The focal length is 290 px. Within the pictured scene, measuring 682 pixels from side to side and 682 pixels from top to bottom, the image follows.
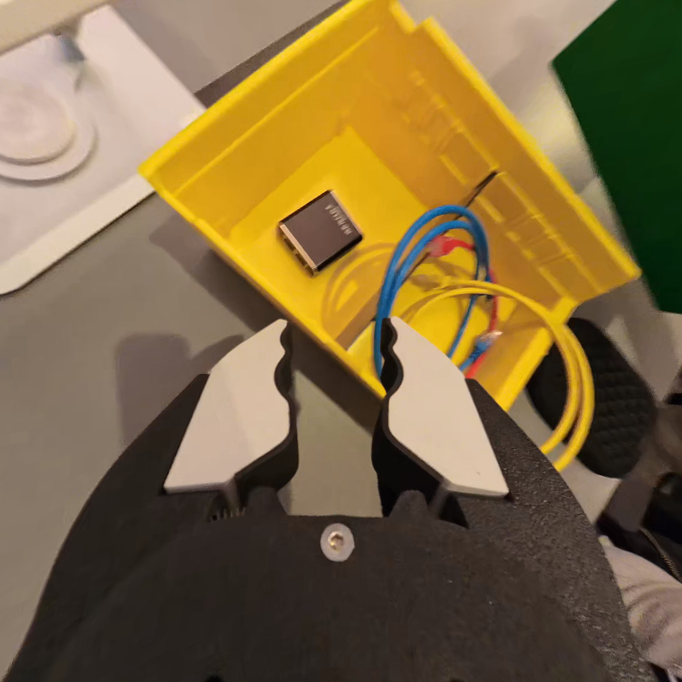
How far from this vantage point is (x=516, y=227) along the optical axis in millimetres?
256

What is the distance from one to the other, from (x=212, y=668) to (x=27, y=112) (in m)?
0.339

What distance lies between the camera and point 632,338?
36.5 cm

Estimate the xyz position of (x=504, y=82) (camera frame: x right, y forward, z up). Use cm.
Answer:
(19.5, 34.0, 30.8)

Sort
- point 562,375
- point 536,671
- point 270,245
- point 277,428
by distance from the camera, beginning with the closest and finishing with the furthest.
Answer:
1. point 536,671
2. point 277,428
3. point 270,245
4. point 562,375

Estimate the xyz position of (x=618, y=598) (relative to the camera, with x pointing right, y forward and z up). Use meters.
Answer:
(0.045, 0.047, -0.042)

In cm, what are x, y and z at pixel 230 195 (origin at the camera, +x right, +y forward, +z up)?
(-8.2, 21.2, 10.8)

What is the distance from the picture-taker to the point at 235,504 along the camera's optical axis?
64 mm

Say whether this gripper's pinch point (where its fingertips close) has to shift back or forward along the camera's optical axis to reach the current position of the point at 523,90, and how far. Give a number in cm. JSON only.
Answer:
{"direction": "forward", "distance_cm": 20.3}

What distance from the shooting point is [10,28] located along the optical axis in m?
0.103

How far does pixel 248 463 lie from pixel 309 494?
8.54 inches

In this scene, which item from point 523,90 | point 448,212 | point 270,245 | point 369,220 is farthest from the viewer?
point 523,90

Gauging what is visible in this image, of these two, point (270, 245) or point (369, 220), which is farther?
point (369, 220)

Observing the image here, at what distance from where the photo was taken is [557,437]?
0.238 meters

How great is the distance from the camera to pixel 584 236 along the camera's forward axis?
0.749ft

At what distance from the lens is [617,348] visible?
0.331 meters

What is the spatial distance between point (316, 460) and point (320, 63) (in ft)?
0.983

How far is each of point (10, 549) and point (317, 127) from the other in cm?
39.0

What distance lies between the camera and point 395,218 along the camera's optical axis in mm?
289

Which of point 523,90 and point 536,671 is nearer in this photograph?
point 536,671

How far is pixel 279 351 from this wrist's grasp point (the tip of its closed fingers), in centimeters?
4.8

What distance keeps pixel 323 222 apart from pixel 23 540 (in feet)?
1.059

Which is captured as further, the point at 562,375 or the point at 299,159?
the point at 562,375

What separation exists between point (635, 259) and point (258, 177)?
0.370 m

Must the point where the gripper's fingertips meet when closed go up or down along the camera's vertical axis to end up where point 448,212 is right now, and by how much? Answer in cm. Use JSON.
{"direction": "up", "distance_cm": 8.1}

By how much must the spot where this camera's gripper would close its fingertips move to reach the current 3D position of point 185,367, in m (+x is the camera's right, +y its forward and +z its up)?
(-0.125, 0.090, -0.031)

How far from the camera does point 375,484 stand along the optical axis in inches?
10.61
